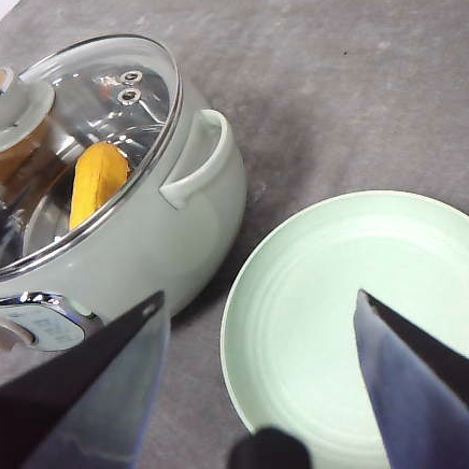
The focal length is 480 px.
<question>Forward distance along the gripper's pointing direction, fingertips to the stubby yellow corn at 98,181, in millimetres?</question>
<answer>275 mm.</answer>
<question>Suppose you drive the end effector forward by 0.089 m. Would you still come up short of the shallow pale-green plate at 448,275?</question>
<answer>Yes.</answer>
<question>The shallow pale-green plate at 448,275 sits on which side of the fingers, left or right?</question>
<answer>Right.</answer>
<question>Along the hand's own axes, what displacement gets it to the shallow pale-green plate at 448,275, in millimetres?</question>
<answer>Right: 126 mm / down: 89 mm / forward: 176 mm.</answer>
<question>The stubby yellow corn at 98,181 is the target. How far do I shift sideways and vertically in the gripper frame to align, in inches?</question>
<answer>Left: 5.4 in / down: 2.1 in.</answer>
